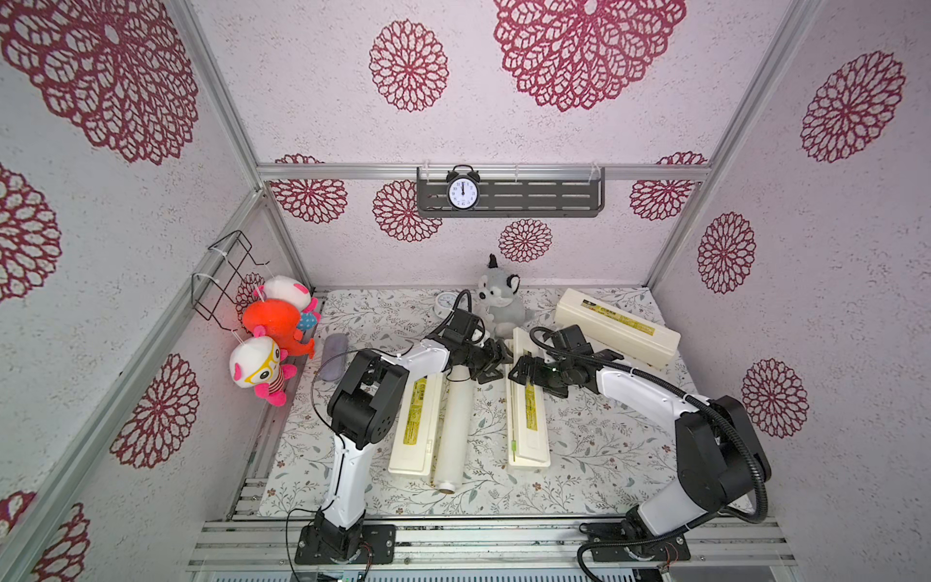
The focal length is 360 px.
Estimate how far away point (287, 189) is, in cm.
100.2
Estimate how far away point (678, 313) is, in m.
1.14
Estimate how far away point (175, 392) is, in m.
0.71
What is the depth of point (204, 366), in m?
0.79
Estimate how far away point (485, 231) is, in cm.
112.0
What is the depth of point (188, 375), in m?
0.74
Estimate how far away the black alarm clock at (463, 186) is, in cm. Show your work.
Actual size ≈ 12.0 cm
Edges: (463, 163), (463, 209)
Size in pixels = 209 - 163 = 46 px
Distance from the camera = focal length · actual size / size in pixels = 360 · 12.0 / 46 = 93.9 cm
